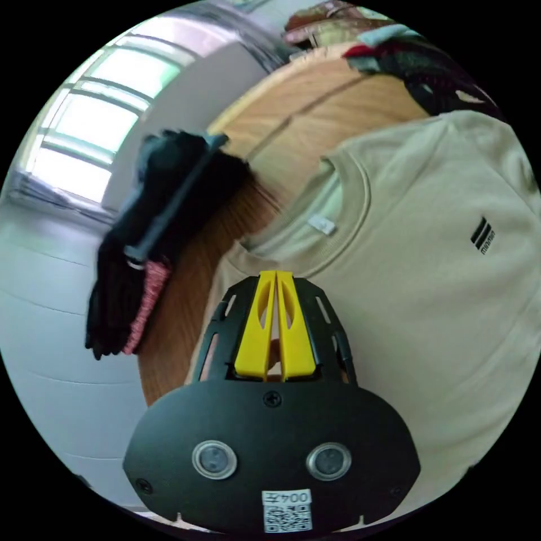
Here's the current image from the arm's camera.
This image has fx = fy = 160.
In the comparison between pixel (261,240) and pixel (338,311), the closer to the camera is pixel (338,311).
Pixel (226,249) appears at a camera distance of 13.1 in.
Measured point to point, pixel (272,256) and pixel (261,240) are 1.7 in apart.
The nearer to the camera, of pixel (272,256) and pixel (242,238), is pixel (272,256).
